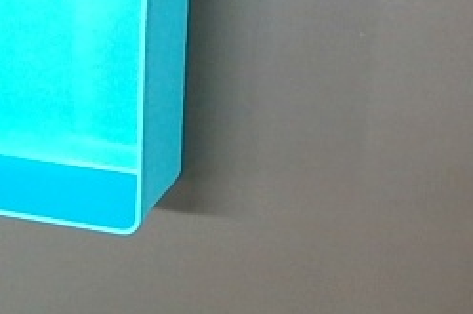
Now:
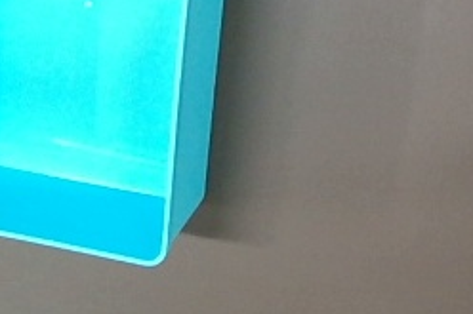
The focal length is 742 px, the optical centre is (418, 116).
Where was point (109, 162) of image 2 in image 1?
[89, 144]
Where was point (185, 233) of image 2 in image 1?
[160, 206]
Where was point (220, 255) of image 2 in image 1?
[198, 230]
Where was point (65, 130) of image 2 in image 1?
[46, 115]
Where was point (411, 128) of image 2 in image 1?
[373, 97]
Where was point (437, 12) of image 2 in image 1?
out of view
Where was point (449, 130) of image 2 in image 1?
[410, 98]
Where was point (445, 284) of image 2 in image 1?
[415, 248]
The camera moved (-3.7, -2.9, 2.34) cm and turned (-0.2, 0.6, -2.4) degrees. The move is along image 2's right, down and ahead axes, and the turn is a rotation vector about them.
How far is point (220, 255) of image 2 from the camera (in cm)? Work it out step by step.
Same point in image 1: (198, 230)
Lens distortion: small
Corrected for the turn = (198, 230) rotated by (0.2, -0.6, 2.4) degrees = (185, 218)
Parallax in y = 218 − 255 = -37 px
Pixels from centre = 218 − 116 = 102 px
Depth = (focal length × move down − pixels from centre × move ahead) / parallax = (742 × (-2.9) − 102 × 2.34) / (-37) = (-2151.8 − 238.68) / (-37) = -2390.48 / (-37) = 64.6 cm
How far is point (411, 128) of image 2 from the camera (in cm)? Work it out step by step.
Same point in image 1: (373, 97)
Lens distortion: small
Corrected for the turn = (373, 97) rotated by (0.2, -0.6, 2.4) degrees = (366, 92)
Parallax in x = 366 − 411 = -45 px
Pixels from centre = 366 − 418 = -52 px
Depth = (focal length × move right − pixels from centre × move ahead) / parallax = (742 × (-3.7) − (-52) × 2.34) / (-45) = (-2745.4 − (-121.68)) / (-45) = -2623.72 / (-45) = 58.3 cm
